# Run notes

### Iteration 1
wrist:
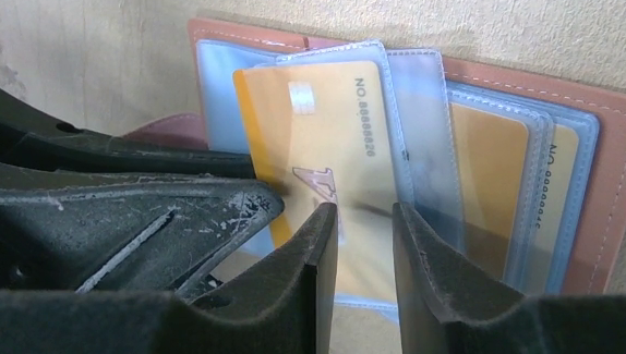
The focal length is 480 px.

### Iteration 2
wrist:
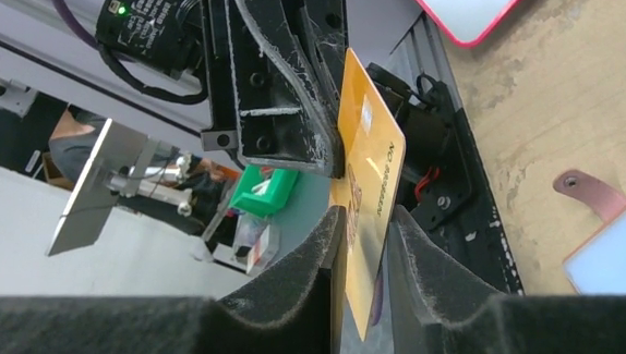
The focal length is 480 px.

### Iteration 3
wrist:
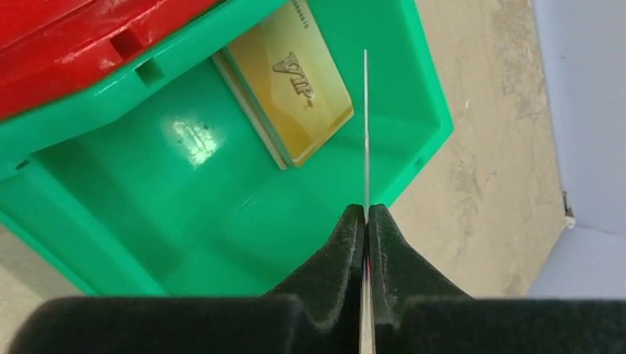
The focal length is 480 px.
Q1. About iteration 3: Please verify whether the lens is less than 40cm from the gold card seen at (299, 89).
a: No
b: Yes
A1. b: Yes

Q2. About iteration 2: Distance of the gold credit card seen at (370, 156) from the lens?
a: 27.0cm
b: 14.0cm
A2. b: 14.0cm

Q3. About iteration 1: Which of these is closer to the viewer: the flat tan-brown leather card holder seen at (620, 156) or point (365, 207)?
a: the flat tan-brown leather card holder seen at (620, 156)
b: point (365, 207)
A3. a: the flat tan-brown leather card holder seen at (620, 156)

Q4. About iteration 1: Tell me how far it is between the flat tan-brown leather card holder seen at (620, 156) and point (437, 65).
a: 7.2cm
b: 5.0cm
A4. b: 5.0cm

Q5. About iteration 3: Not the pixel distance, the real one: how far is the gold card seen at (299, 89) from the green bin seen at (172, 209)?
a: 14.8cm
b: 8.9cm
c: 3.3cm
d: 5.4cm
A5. b: 8.9cm

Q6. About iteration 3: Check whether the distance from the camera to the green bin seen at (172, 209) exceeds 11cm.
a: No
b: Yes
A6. b: Yes

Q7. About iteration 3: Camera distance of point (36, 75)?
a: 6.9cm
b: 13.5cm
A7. b: 13.5cm

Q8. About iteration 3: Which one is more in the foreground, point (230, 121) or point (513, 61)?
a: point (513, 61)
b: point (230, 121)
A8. b: point (230, 121)

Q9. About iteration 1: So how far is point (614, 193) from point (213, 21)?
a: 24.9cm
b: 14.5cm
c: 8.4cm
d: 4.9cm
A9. b: 14.5cm

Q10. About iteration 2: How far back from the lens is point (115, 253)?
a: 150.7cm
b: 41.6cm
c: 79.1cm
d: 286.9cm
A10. d: 286.9cm

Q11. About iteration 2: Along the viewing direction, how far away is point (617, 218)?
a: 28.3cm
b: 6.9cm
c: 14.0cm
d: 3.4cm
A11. a: 28.3cm

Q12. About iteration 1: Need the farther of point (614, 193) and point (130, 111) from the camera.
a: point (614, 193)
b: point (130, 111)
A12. b: point (130, 111)

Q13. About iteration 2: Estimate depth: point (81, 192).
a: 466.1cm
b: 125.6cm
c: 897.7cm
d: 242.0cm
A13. b: 125.6cm

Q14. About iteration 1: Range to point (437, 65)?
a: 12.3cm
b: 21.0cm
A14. a: 12.3cm

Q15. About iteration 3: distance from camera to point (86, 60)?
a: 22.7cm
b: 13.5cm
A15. b: 13.5cm

